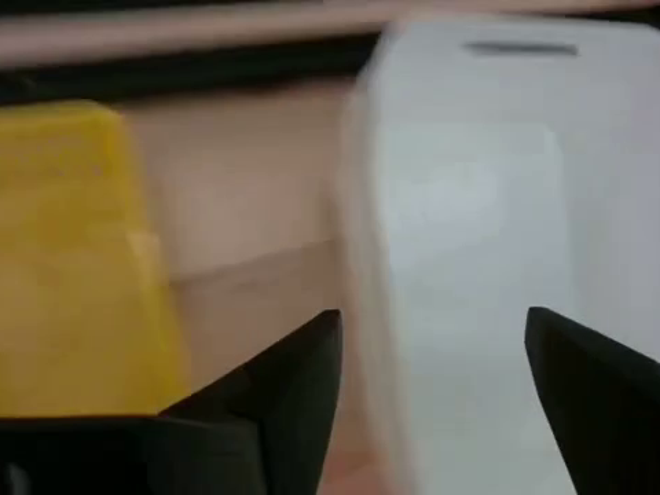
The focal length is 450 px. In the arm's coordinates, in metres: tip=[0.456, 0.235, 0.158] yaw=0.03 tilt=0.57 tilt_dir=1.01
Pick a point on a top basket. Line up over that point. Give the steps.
Top basket: at (527, 248)
Going straight down, the gripper lands at: (320, 314)
Offset right in the picture ~ 0.135 m
Offset up in the picture ~ 0.042 m
Picture right, in the arm's axes = (cos(yaw), sin(yaw)) = (cos(0.03), sin(0.03)) = (1.000, 0.030)
Picture up, in the arm's axes = (-sin(yaw), cos(yaw)) = (-0.030, 1.000)
Move = offset right * picture right + offset up * picture up = 0.135 * (1.000, 0.030) + 0.042 * (-0.030, 1.000) = (0.134, 0.046) m
Goal = tip + move = (0.456, 0.235) + (0.134, 0.046) = (0.590, 0.281) m
Length of the move = sqrt(0.134**2 + 0.046**2) = 0.142 m
Already lined up (within 0.02 m)? 0.142 >= 0.02, so no
